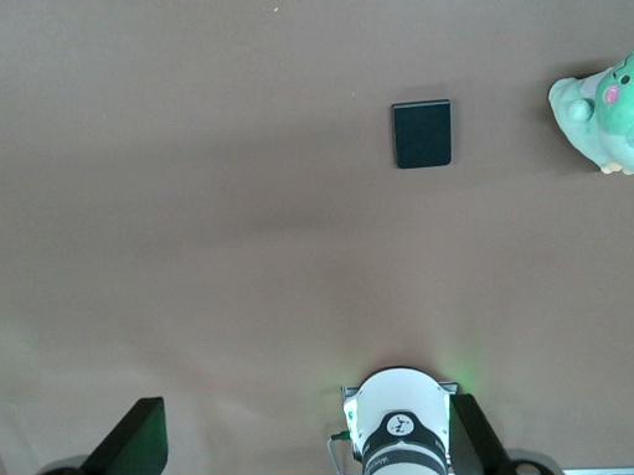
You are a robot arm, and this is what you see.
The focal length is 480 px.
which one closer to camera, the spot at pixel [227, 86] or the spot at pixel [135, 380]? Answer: the spot at pixel [227, 86]
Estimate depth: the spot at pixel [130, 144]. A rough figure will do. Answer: 26 inches
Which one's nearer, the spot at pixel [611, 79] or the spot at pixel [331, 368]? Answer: the spot at pixel [611, 79]
